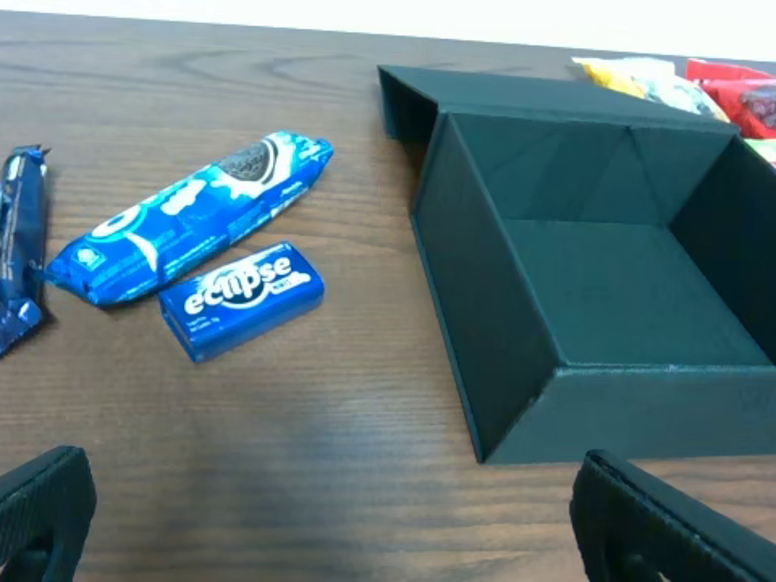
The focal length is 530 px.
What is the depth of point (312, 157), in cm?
33.0
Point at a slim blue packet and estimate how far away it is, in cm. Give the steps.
Position in the image: (225, 306)
Edges: (172, 331), (310, 267)
Apparent size = √((310 − 172)² + (331 − 267)²) = 152 px
Actual size ≈ 7.8 cm
Distance from the camera = focal length × actual size ÷ apparent size = 530 × 7.8 ÷ 152 = 27.2 cm
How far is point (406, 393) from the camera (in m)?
0.26
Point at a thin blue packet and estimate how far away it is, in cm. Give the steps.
Position in the image: (193, 219)
Edges: (174, 185), (212, 254)
Apparent size = √((212 − 174)² + (254 − 185)²) = 79 px
Actual size ≈ 4.2 cm
Distance from the camera = focal length × actual size ÷ apparent size = 530 × 4.2 ÷ 79 = 28.2 cm
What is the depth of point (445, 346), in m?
0.29
